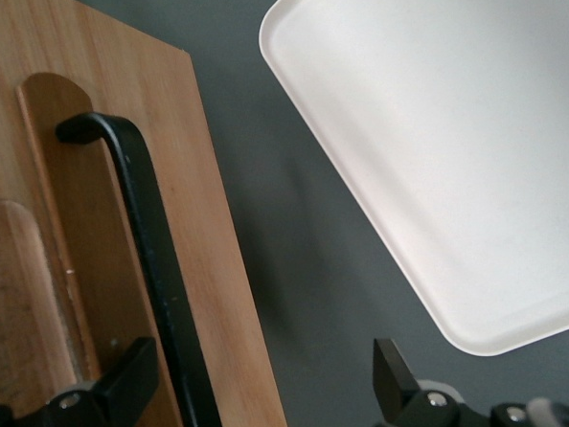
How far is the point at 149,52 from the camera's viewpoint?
22.5 cm

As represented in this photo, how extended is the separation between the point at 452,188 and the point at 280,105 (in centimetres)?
18.6

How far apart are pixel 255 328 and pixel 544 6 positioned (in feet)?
1.066

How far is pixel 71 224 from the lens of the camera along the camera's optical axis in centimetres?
14.1

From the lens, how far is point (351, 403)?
15.30 inches

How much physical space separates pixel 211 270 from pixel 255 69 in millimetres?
256

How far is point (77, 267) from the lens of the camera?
0.452ft

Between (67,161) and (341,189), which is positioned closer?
(67,161)

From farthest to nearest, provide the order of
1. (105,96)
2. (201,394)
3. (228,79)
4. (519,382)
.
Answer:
1. (228,79)
2. (519,382)
3. (105,96)
4. (201,394)

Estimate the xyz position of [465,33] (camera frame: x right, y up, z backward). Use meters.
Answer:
(0.151, 0.151, -0.309)

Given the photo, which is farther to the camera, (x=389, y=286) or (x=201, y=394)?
(x=389, y=286)

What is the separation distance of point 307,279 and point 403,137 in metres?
0.172

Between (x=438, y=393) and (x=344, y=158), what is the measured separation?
28.5cm

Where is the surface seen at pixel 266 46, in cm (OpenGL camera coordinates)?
(-1.8, 17.2, -38.0)

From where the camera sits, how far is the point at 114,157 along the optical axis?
0.456ft

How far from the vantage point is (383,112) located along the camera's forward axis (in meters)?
0.342

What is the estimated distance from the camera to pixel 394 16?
32.9 cm

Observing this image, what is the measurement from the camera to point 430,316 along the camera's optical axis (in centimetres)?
34.6

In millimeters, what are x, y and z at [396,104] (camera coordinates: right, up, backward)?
(102, 99, -337)

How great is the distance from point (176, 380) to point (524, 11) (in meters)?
0.355

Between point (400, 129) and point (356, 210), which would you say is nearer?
point (400, 129)

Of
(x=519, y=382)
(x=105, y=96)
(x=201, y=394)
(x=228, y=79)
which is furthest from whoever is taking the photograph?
(x=228, y=79)

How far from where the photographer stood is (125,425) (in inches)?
4.47
